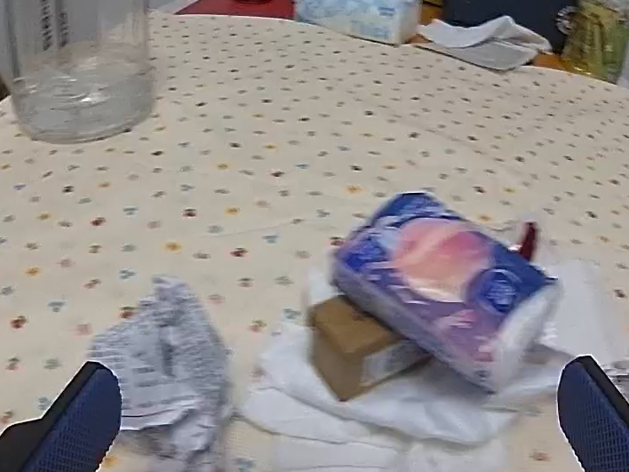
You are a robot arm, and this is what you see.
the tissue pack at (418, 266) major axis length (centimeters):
7.5
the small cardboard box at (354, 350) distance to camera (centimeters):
18.3
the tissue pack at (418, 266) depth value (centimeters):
18.9
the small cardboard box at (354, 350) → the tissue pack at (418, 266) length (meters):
0.037
